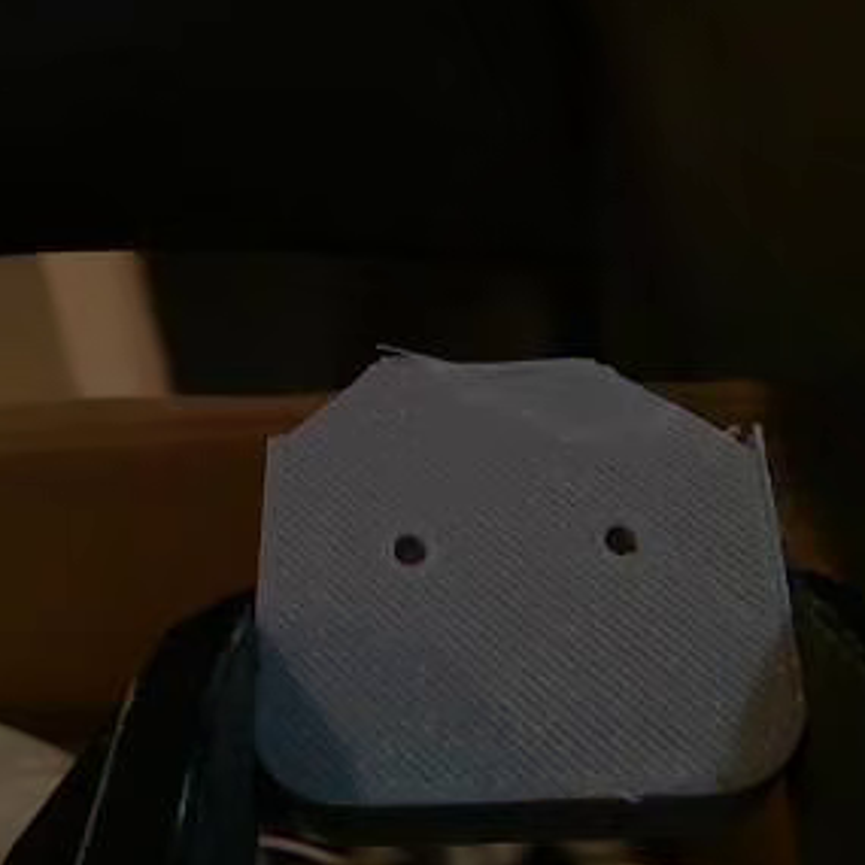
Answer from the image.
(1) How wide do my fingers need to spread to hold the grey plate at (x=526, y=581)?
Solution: 5 cm.
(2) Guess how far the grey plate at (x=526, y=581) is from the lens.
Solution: 11 cm.
